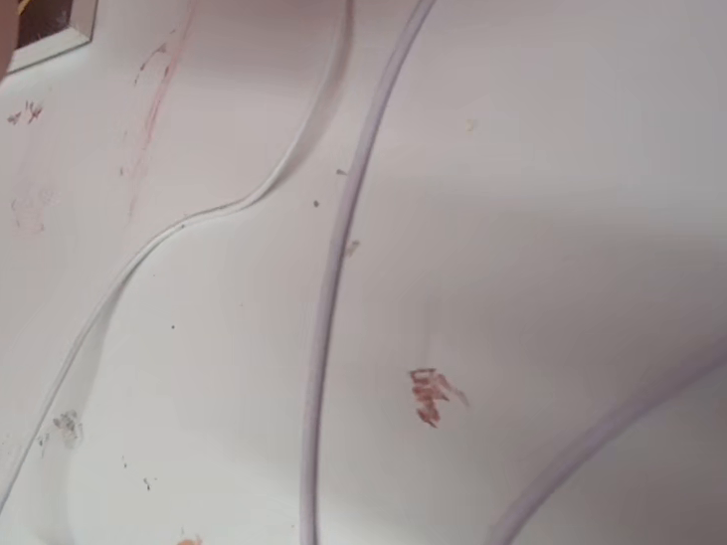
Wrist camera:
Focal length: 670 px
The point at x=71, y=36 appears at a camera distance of 30 centimetres.
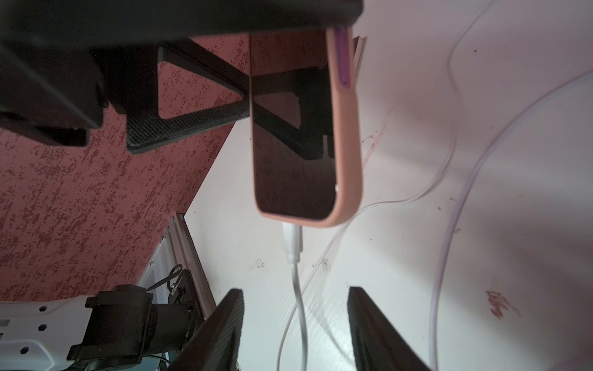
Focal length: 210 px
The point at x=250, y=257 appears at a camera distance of 33 centimetres.
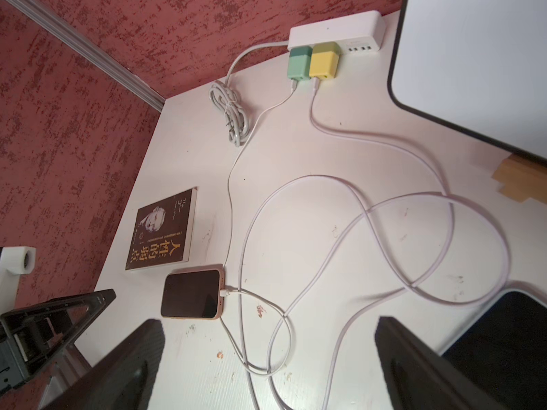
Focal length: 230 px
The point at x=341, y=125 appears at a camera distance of 36 centimetres.
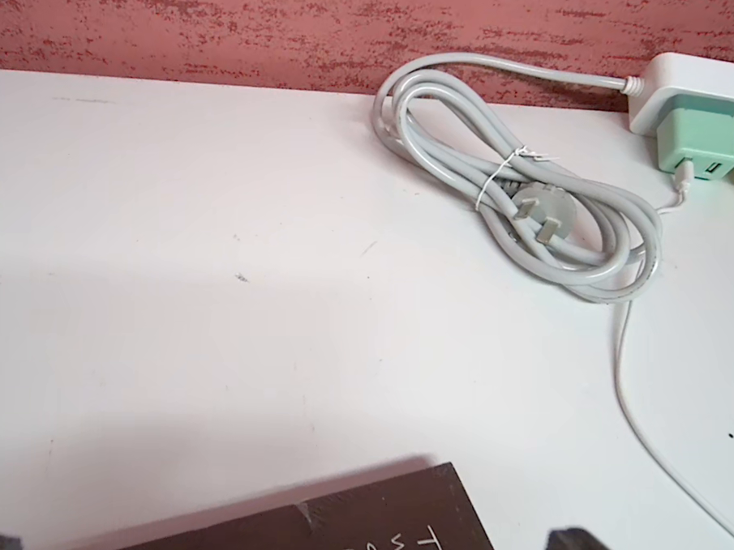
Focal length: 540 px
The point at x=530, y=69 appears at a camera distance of 45 centimetres.
